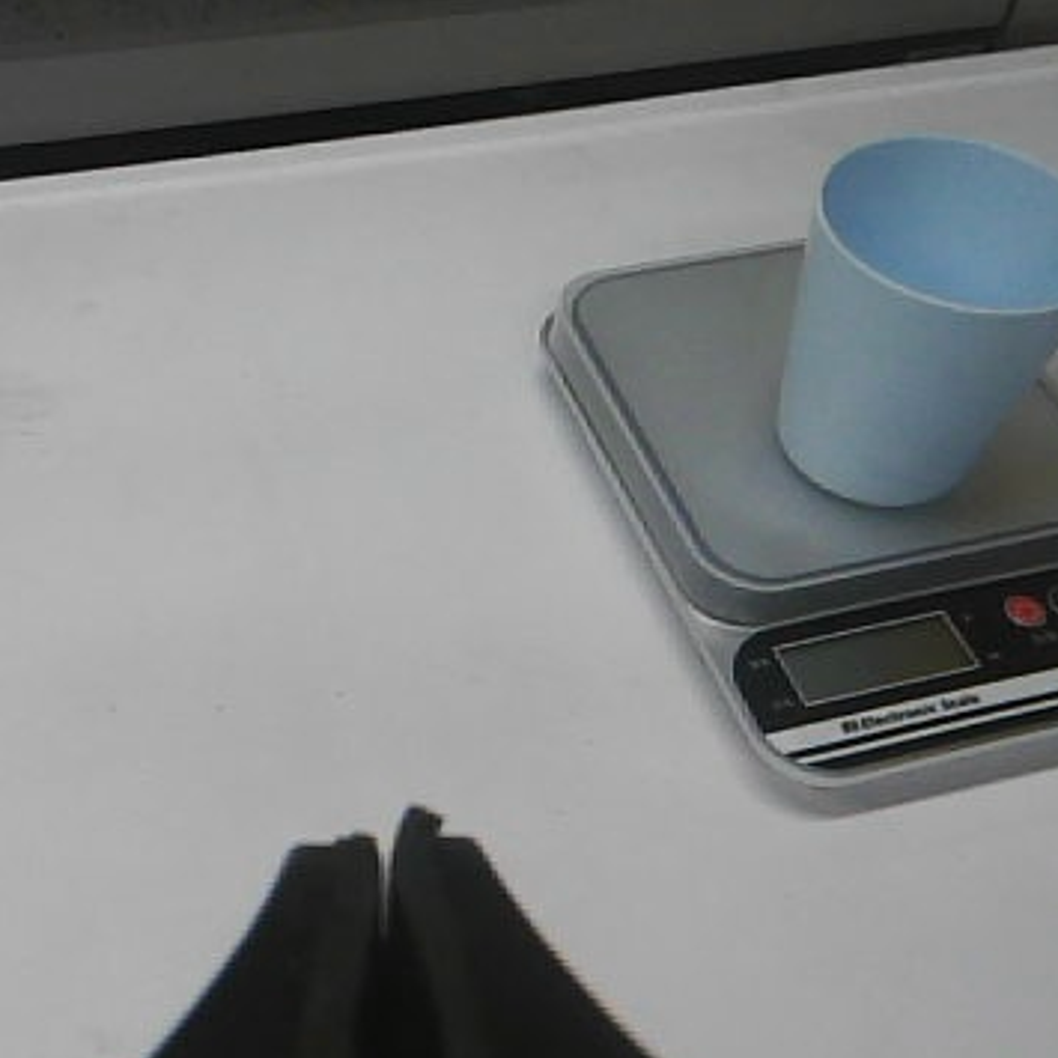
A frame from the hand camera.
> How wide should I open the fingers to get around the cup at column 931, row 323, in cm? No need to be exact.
Approx. 7 cm.
